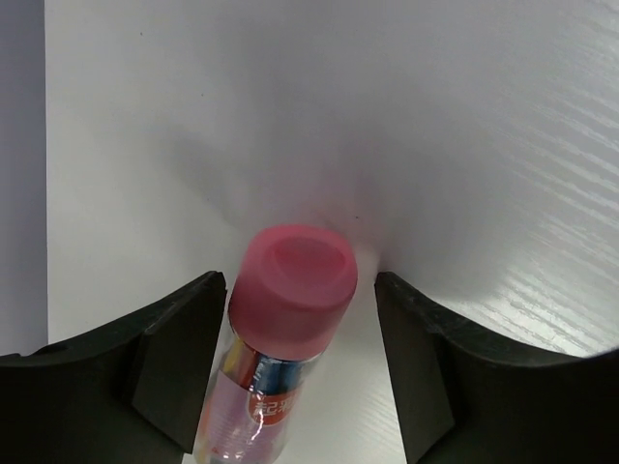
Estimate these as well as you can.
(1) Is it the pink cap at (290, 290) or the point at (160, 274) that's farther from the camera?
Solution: The point at (160, 274).
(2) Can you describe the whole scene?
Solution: A small tube-like item with a pink top and a shiny metallic band lies between two black gripper fingers. Beneath it is a pale, smooth surface with soft shadows and faint streaks of light. A greyish strip runs along the left edge of the view.
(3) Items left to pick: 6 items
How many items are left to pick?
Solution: There are 6 items left to pick.
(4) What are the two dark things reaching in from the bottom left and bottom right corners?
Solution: The gripper's fingers
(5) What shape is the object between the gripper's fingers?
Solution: It is roughly cylindrical, with a rounded end.
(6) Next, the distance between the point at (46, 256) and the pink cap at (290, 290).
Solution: 21.2 centimeters.
